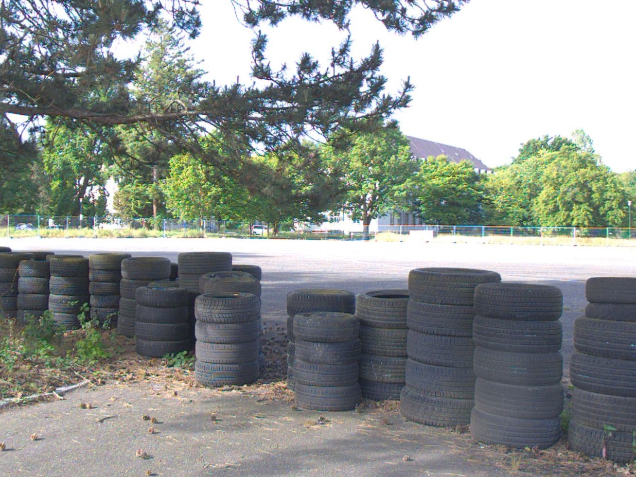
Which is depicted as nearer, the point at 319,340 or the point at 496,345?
the point at 496,345

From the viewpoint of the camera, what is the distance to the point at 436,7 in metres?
9.15

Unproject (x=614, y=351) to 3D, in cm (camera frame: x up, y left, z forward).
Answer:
(-72, -200, 575)

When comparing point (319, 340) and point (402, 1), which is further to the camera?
point (402, 1)

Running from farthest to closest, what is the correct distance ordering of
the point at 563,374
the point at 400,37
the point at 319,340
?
the point at 400,37 > the point at 319,340 > the point at 563,374

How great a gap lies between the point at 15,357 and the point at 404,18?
17.3ft

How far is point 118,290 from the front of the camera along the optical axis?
1122 cm

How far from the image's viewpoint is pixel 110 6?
3.79 metres

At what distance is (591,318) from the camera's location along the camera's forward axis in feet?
19.5

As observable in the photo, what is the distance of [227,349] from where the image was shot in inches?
310

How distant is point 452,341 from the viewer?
6492 millimetres

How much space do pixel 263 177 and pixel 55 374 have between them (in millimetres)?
3656

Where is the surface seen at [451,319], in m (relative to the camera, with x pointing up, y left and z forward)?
(-0.59, -1.03, 6.51)

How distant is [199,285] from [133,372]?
5.02 ft

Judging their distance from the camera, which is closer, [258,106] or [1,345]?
[1,345]

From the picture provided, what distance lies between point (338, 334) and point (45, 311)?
6.34m

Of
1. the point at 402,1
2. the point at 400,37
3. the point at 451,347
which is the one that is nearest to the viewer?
the point at 451,347

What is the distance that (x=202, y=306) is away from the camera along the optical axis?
7.90 metres

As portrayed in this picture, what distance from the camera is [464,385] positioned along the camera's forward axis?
21.3 feet

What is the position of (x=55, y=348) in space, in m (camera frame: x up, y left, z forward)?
(-1.09, 2.73, 8.57)

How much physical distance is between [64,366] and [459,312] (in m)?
3.98

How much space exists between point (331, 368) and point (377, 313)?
0.62 meters

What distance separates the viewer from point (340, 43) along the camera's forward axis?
10659mm
